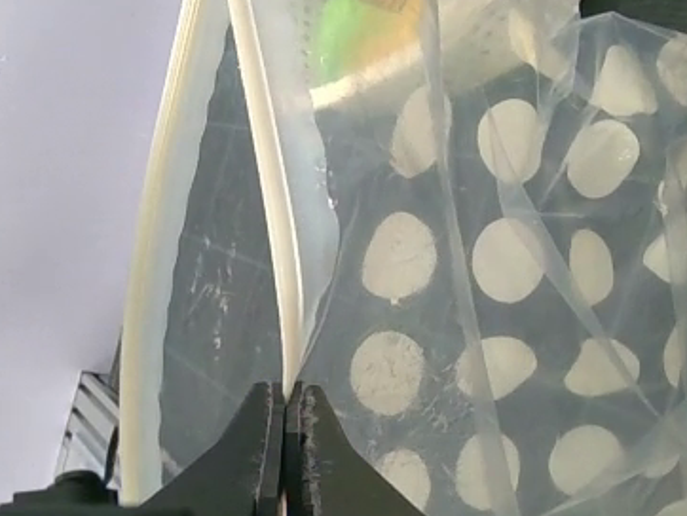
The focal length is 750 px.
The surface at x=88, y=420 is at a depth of 79.5 centimetres.
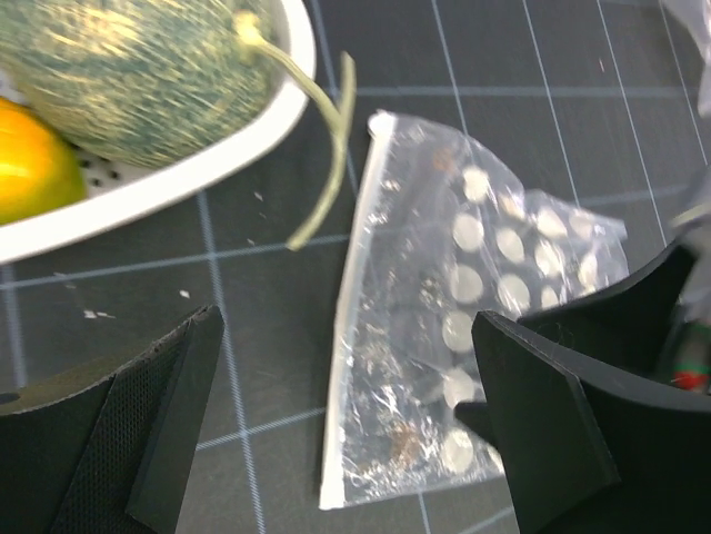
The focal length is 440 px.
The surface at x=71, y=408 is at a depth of 7.1 centimetres.
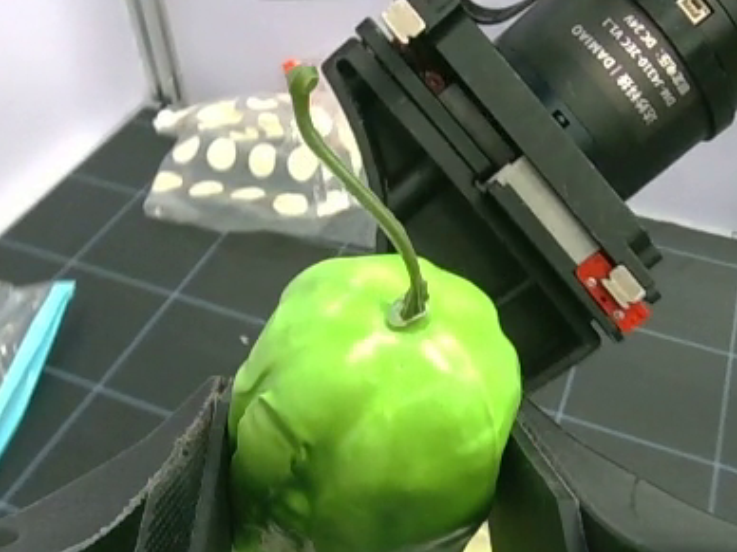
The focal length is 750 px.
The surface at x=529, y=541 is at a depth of 10.0 centimetres.
